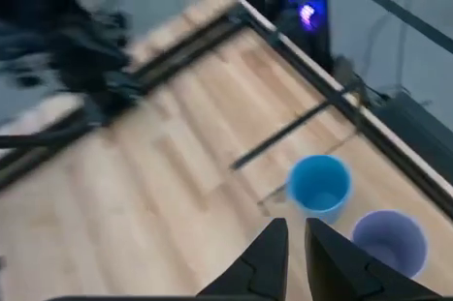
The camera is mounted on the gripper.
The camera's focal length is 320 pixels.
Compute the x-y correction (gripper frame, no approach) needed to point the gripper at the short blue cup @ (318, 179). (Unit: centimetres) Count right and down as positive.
[5.6, 10.2]

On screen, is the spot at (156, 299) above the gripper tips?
no

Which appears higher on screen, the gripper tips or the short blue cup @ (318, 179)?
the short blue cup @ (318, 179)

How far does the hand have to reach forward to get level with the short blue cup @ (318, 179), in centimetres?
31.5

